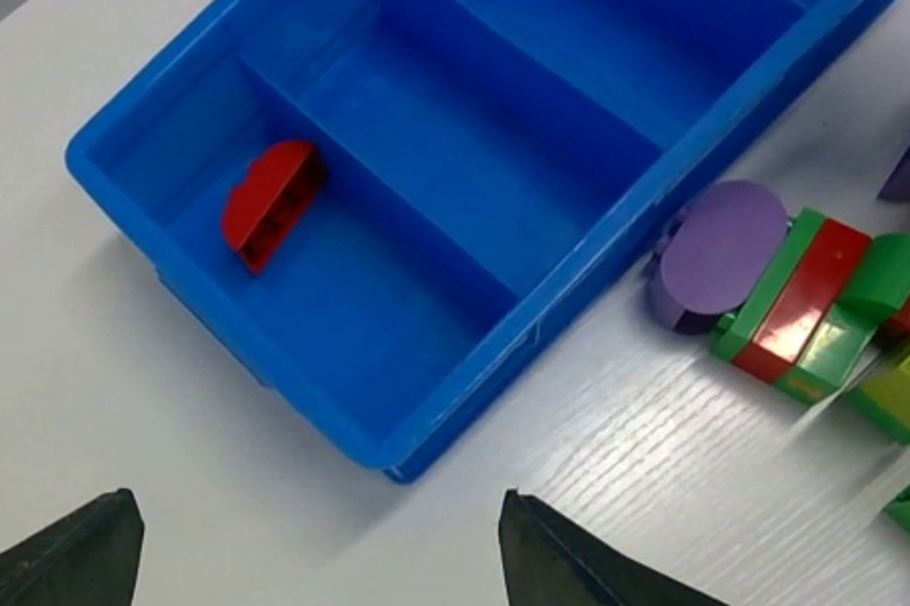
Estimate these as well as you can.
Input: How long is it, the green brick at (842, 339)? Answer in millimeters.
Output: 40 mm
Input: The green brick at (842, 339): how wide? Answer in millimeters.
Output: 19 mm
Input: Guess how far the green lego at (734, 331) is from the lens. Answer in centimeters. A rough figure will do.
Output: 32 cm
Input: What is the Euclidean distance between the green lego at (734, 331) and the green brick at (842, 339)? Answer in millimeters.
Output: 40 mm
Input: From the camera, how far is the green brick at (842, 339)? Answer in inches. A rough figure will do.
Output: 12 in
